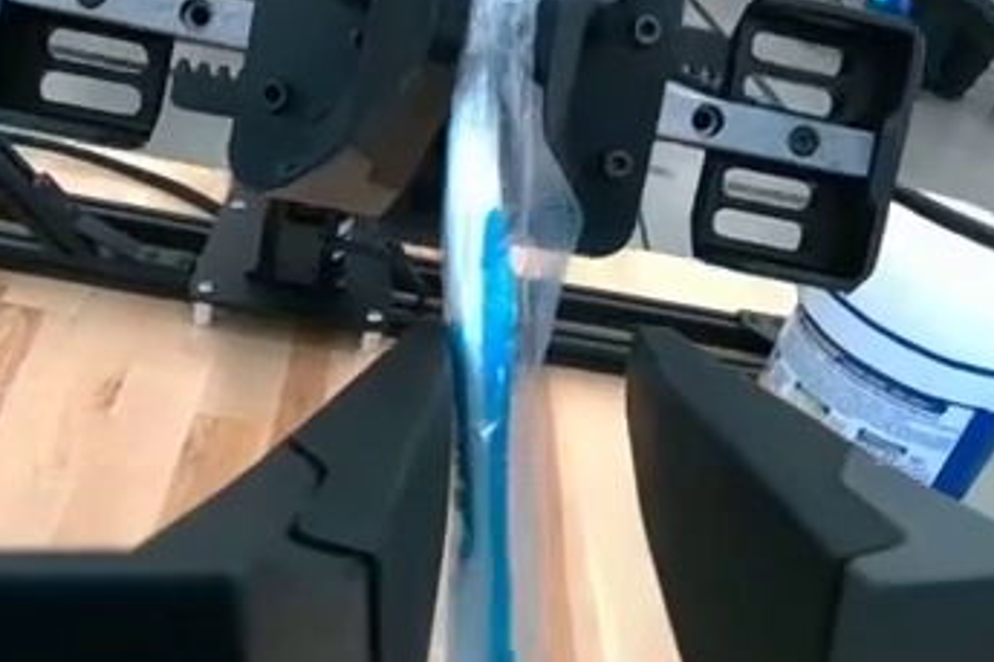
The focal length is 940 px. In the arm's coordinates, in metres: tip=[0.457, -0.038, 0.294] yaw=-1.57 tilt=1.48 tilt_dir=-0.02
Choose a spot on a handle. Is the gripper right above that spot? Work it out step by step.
Handle: pixel (475, 331)
Going straight down, the gripper lands at: (541, 361)
Gap right in the picture ~ -0.009 m
Gap up in the picture ~ -0.003 m
Picture right, in the arm's axes = (cos(yaw), sin(yaw)) = (cos(-1.57), sin(-1.57)) = (0.001, -1.000)
Picture up, in the arm's axes = (-sin(yaw), cos(yaw)) = (1.000, 0.001)
Move = gap right * picture right + gap up * picture up = -0.009 * (0.001, -1.000) + (-0.003) * (1.000, 0.001) = (-0.003, 0.009) m
Goal = tip + move = (0.457, -0.038) + (-0.003, 0.009) = (0.454, -0.029) m
Length of the move = sqrt((-0.003)**2 + 0.009**2) = 0.009 m
Lined up (within 0.02 m)? 0.009 < 0.02, so yes
